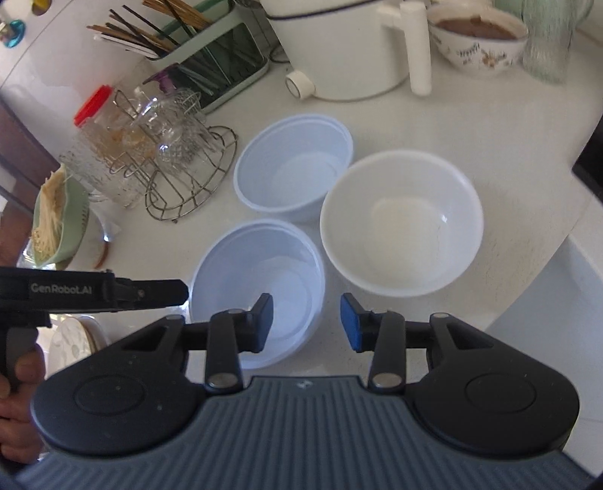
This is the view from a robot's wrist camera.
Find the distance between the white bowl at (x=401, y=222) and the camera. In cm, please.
22.8 centimeters.
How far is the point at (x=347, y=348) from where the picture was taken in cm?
19.8 centimeters.
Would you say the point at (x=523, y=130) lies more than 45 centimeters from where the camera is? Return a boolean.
False
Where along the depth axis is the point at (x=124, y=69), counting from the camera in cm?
36.7 centimeters.
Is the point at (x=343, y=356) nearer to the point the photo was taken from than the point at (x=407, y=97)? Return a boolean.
True
